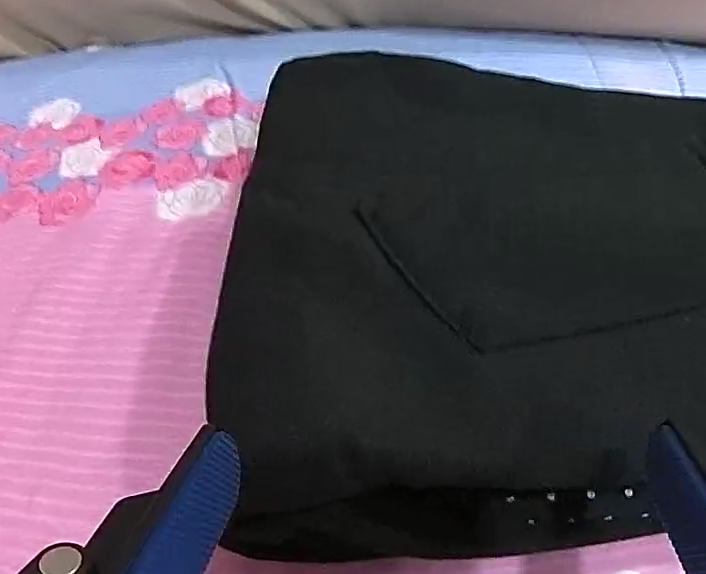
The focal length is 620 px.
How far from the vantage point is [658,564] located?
0.161m

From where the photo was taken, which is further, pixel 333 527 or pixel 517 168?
pixel 517 168

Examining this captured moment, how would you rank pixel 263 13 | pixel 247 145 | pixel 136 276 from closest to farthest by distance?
pixel 136 276 < pixel 247 145 < pixel 263 13

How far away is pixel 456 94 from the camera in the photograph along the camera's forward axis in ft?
0.854

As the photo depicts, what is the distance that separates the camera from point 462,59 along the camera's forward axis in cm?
39.2

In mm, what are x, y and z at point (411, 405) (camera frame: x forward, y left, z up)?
(159, -15, -31)

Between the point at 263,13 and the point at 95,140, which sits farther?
the point at 263,13

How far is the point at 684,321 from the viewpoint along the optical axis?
6.80 inches

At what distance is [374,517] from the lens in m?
0.156

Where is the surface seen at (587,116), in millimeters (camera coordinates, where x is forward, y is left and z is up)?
(247, -100, 74)

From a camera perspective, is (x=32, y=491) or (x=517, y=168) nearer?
(x=32, y=491)

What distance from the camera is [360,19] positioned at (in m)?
0.415

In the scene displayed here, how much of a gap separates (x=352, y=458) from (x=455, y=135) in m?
0.142

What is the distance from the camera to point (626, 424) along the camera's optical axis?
15.4 cm

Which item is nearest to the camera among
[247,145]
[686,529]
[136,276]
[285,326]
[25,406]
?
[686,529]

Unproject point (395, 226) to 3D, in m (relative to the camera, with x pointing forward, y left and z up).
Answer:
(0.203, -0.014, 0.020)

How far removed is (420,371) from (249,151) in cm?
19.3

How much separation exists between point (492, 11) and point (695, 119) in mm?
196

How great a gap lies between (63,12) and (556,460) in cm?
45.6

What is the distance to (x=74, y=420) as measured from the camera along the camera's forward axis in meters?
0.206

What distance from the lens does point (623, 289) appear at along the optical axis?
181 millimetres

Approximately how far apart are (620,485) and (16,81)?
471mm

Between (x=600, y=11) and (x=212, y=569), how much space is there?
40.7cm
